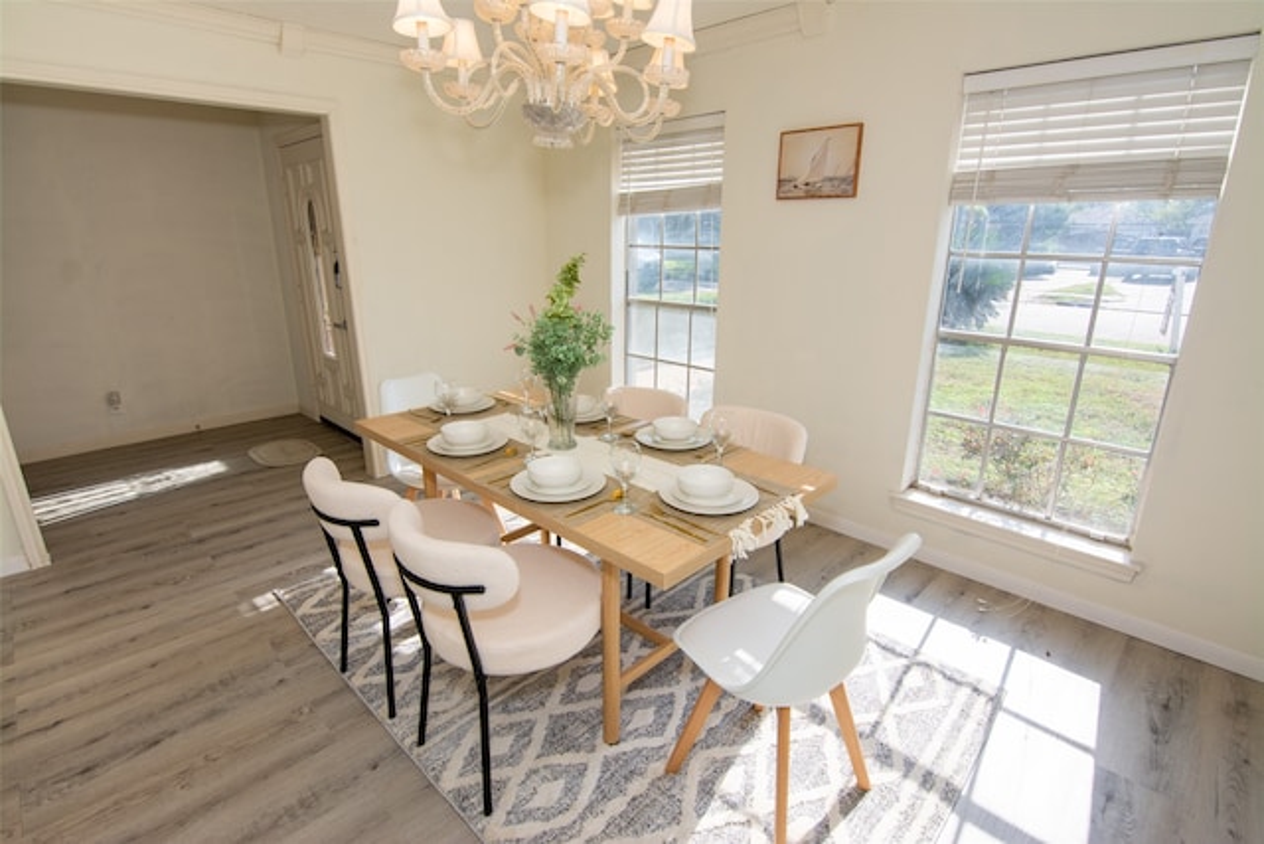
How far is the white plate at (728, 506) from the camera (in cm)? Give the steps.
Edge pixels: (660, 499), (759, 494)
True size ~ 28.9 cm
Apparent size = sqrt((759 - 660)**2 + (499 - 494)**2) = 99 px
Focal length ~ 590 px
Depth = focal length * true size / apparent size = 590 * 28.9 / 99 = 172.2 cm
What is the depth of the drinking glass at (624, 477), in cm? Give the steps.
Edge pixels: (628, 440), (617, 512)
True size ~ 21.7 cm
Apparent size = sqrt((628 - 617)**2 + (512 - 440)**2) = 73 px
Depth = focal length * true size / apparent size = 590 * 21.7 / 73 = 175.4 cm
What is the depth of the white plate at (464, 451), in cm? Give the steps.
Edge pixels: (425, 443), (507, 443)
True size ~ 29.6 cm
Apparent size = 507 - 425 = 82 px
Depth = focal length * true size / apparent size = 590 * 29.6 / 82 = 213.0 cm
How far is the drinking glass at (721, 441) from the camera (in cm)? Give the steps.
Edge pixels: (715, 414), (723, 461)
True size ~ 16.0 cm
Apparent size = sqrt((723 - 715)**2 + (461 - 414)**2) = 48 px
Depth = focal length * true size / apparent size = 590 * 16.0 / 48 = 196.7 cm
